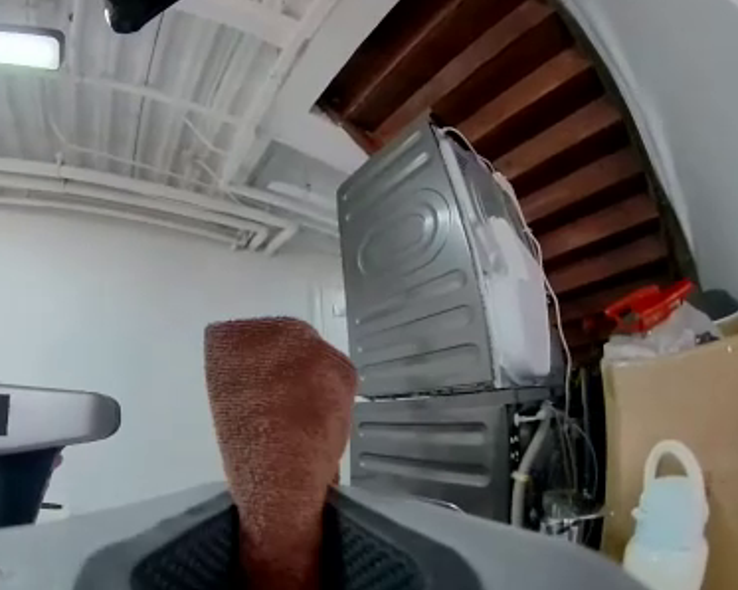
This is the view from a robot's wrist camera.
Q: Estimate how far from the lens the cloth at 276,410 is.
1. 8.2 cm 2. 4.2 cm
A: 1
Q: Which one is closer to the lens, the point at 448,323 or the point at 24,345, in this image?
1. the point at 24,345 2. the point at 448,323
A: 2
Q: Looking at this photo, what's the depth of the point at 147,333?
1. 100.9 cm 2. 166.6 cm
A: 2
